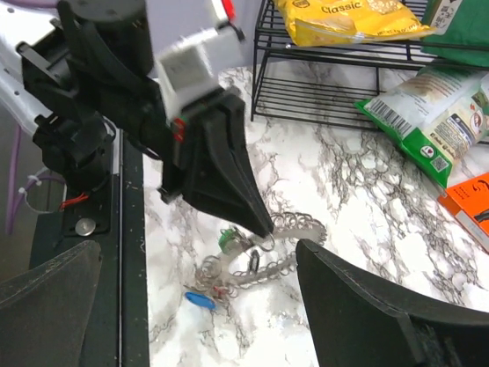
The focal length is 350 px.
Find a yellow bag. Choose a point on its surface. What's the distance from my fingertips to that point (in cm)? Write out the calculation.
Where the fingertips would meet: at (195, 248), depth ≈ 14.9 cm
Yellow bag: at (322, 18), depth ≈ 46.9 cm
Ahead = object depth − fingertip depth = 46.9 − 14.9 = 32.0 cm
Right of the fingertips ≈ 16.0 cm
Down from the fingertips ≈ -27.2 cm
Total distance = √(ahead² + right² + down²) = √(32.0² + 16.0² + (-27.2)²) = 44.9 cm
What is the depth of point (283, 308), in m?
0.427
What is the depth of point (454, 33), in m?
0.425
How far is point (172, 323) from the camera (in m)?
0.425
